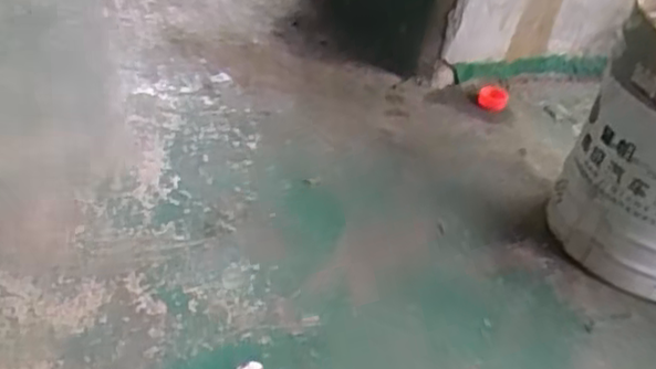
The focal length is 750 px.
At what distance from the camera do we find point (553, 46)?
145.9 centimetres

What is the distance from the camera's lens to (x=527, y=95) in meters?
1.444

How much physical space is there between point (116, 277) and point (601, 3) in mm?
1024

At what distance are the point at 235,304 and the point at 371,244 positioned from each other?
0.223 meters

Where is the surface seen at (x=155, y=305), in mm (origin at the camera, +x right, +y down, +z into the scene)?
(-212, 149, 908)

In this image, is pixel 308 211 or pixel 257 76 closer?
pixel 308 211

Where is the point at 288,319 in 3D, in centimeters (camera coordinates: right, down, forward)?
(-5.1, 16.3, 92.3)

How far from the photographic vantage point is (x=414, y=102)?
1.399 m

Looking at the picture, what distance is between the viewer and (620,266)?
1.050 m

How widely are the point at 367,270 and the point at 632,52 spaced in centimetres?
41.2

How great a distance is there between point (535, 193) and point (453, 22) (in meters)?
0.358

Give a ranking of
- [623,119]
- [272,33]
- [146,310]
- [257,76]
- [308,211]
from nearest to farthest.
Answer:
[146,310], [623,119], [308,211], [257,76], [272,33]

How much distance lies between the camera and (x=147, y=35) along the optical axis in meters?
1.494

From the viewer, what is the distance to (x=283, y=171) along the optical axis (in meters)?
1.156

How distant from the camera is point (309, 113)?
1.310 meters

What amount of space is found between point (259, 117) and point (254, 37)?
322 mm

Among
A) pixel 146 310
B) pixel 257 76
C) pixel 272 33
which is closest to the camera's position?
pixel 146 310

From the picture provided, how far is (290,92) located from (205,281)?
51.7cm

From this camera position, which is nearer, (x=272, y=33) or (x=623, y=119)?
(x=623, y=119)

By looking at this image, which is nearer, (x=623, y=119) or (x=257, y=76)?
(x=623, y=119)

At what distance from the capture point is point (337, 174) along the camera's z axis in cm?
116.9

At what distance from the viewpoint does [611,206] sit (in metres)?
1.025

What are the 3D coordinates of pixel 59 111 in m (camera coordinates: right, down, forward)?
(-0.471, -0.128, 1.262)
